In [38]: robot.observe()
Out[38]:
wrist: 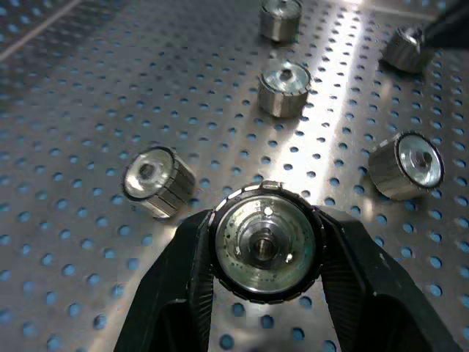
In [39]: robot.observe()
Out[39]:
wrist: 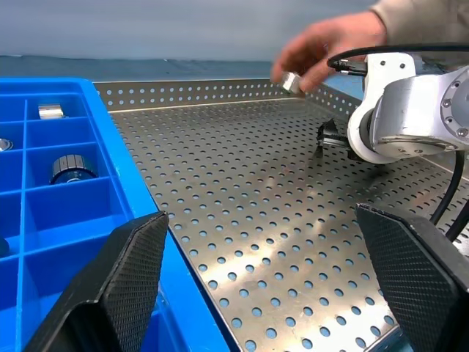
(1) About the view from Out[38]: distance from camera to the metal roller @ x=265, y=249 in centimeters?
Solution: 8.9
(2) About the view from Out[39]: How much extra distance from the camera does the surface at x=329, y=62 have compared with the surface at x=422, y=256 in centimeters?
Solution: 26.1
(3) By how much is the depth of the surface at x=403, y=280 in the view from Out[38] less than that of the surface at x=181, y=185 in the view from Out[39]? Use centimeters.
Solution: 24.7
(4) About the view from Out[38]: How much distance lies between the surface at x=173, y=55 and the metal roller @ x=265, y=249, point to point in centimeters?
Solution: 25.9
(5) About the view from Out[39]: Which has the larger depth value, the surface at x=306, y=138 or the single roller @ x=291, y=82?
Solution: surface at x=306, y=138
